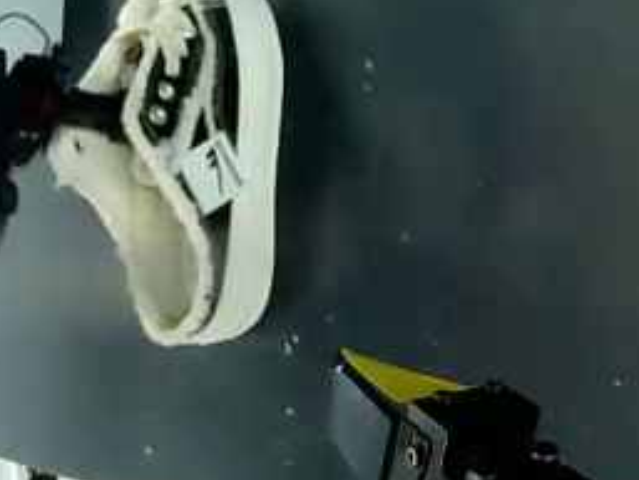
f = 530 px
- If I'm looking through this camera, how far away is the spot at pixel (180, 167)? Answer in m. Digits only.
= 0.273
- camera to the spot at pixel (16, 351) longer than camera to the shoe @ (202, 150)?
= Yes.
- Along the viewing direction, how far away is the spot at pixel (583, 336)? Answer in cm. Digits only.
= 21.9
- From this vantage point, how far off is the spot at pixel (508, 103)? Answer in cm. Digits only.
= 24.8
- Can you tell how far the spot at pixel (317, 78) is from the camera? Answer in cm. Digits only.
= 30.8
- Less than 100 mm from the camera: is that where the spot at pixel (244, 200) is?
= No.
